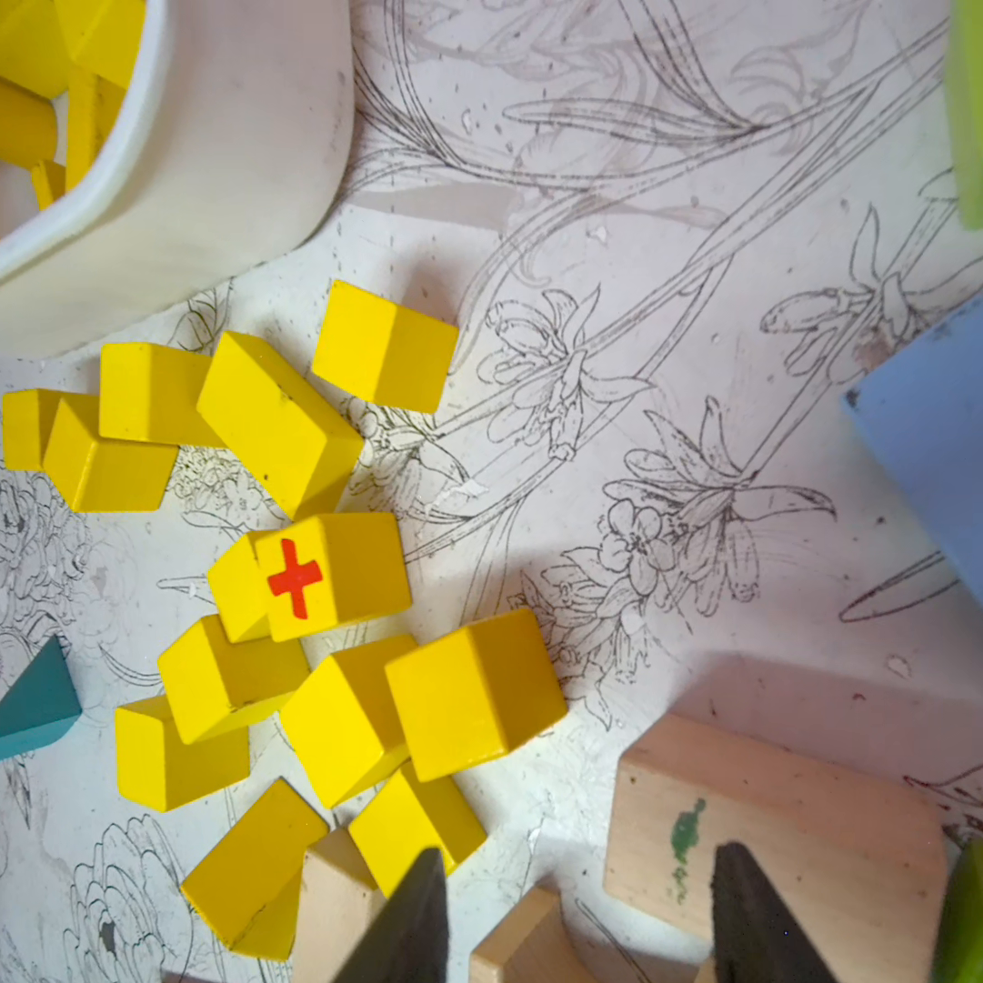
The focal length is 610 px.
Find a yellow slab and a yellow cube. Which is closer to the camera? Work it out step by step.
Yellow slab: pixel (165, 775), depth ~ 20.6 cm
Yellow cube: pixel (476, 687), depth ~ 14.3 cm
Comparison: 14.3 < 20.6
Answer: yellow cube
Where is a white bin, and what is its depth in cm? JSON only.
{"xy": [208, 187], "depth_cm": 16.2}
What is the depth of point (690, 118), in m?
0.14
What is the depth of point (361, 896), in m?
0.19
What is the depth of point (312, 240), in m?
0.20
